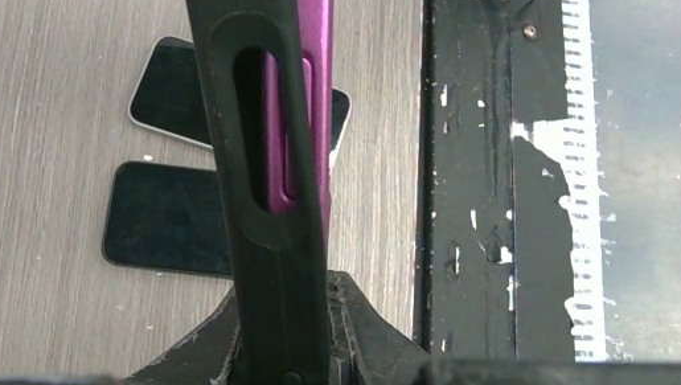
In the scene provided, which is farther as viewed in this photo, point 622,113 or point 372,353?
point 622,113

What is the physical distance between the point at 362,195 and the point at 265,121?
1.133ft

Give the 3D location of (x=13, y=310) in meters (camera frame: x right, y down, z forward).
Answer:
(-0.209, 0.075, 0.351)

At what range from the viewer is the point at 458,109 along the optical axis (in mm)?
435

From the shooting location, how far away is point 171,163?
39.0 cm

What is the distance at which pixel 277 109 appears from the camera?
6.3cm

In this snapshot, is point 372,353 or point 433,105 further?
point 433,105

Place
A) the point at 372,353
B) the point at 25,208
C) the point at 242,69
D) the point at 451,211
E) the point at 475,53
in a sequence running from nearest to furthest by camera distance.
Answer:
the point at 242,69
the point at 372,353
the point at 25,208
the point at 451,211
the point at 475,53

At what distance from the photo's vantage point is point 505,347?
1.304 ft

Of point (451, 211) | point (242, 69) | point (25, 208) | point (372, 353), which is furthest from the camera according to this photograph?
point (451, 211)

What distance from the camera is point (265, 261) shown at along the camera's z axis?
6.8 cm

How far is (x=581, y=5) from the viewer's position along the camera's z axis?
1.549 feet

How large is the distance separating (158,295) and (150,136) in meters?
0.110

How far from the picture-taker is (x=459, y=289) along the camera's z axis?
0.403 m

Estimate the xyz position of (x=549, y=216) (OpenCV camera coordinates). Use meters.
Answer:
(0.151, 0.018, 0.423)

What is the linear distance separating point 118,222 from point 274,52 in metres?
0.341

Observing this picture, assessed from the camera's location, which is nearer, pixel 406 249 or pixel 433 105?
pixel 406 249

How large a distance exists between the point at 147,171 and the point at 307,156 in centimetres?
34.0

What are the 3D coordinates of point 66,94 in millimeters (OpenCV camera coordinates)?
(-191, -68, 389)

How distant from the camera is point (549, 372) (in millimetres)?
35

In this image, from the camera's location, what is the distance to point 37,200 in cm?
36.9

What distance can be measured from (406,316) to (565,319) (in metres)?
0.114

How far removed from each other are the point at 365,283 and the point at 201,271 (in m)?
0.111
